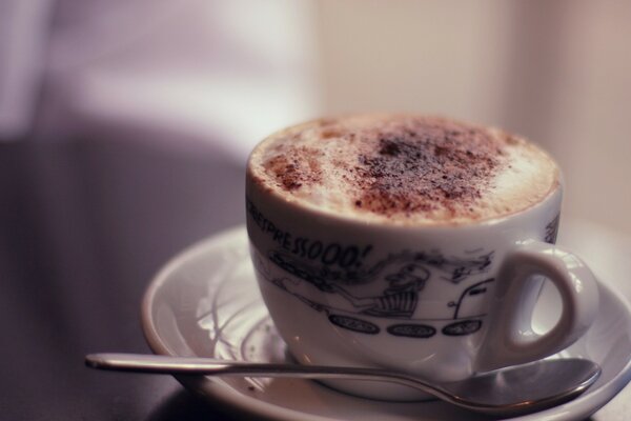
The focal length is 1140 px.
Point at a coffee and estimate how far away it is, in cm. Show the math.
Pixel: (405, 169)
Opposite edges: (251, 161), (558, 176)
Size in the image = √((558 − 251)² + (176 − 161)²) = 307 px
Real size ≈ 9.1 cm
Distance = focal length × real size ÷ size in the image = 1140 × 9.1 ÷ 307 = 33.8 cm
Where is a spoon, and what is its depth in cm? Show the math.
Pixel: (464, 392)
Opposite edges: (85, 362), (586, 387)
Size in the image = √((586 − 85)² + (387 − 362)²) = 502 px
Real size ≈ 14.1 cm
Distance = focal length × real size ÷ size in the image = 1140 × 14.1 ÷ 502 = 32.0 cm
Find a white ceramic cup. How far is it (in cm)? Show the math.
Pixel: (413, 288)
Opposite edges: (259, 276), (596, 304)
Size in the image = √((596 − 259)² + (304 − 276)²) = 338 px
Real size ≈ 9.4 cm
Distance = focal length × real size ÷ size in the image = 1140 × 9.4 ÷ 338 = 31.7 cm
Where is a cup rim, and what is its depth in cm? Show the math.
Pixel: (388, 223)
Opposite edges: (246, 198), (562, 192)
Size in the image = √((562 − 246)² + (198 − 192)²) = 316 px
Real size ≈ 8.6 cm
Distance = focal length × real size ÷ size in the image = 1140 × 8.6 ÷ 316 = 31.0 cm
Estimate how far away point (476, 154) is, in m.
0.346
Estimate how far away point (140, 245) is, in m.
0.441
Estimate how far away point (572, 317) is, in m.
0.305
